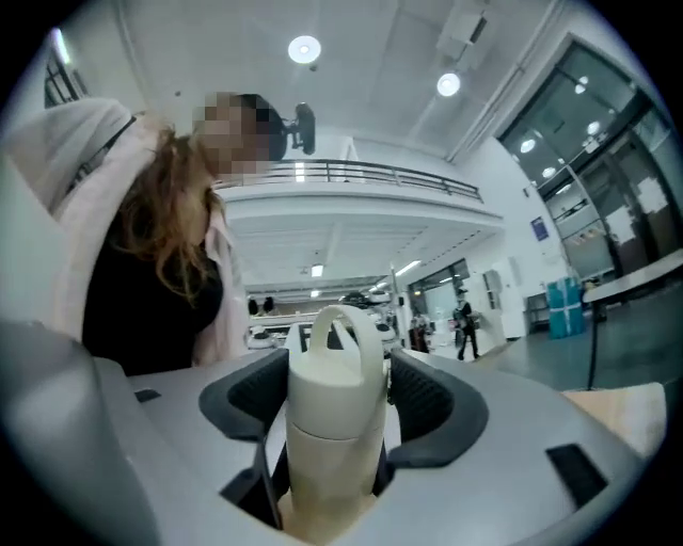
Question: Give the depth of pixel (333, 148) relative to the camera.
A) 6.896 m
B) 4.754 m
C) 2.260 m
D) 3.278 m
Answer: D) 3.278 m

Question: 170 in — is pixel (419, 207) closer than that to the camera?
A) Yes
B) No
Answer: A) Yes

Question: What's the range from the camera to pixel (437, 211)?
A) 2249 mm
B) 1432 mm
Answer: A) 2249 mm

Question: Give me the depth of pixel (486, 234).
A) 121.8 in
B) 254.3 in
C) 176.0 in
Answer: A) 121.8 in

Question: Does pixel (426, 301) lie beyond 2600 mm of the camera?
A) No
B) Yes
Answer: B) Yes

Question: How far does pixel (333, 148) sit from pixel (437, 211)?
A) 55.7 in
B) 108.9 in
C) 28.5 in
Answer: B) 108.9 in

